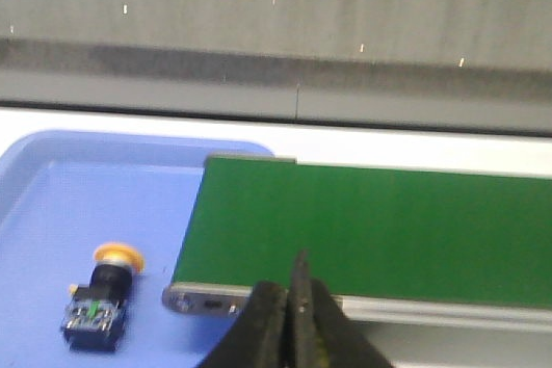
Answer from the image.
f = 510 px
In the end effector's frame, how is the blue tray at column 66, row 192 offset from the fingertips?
left 207 mm, then down 97 mm, then forward 371 mm

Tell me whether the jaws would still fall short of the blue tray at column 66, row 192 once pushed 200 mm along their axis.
yes

